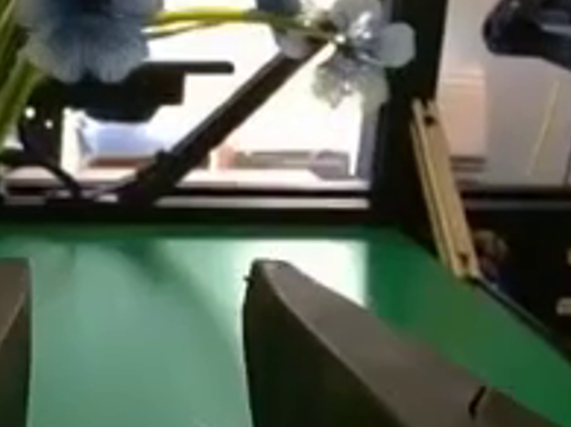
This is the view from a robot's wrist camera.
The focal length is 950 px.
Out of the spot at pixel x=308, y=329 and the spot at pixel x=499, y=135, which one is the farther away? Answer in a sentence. I'd go with the spot at pixel x=499, y=135.
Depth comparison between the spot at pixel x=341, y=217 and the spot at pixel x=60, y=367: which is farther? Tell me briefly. The spot at pixel x=341, y=217, I'd say.
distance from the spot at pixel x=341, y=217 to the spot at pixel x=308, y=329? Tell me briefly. Estimated: 0.755 m.
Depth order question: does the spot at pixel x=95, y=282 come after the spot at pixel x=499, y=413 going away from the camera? Yep.
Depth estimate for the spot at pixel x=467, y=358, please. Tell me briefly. Looks like 0.627 m.
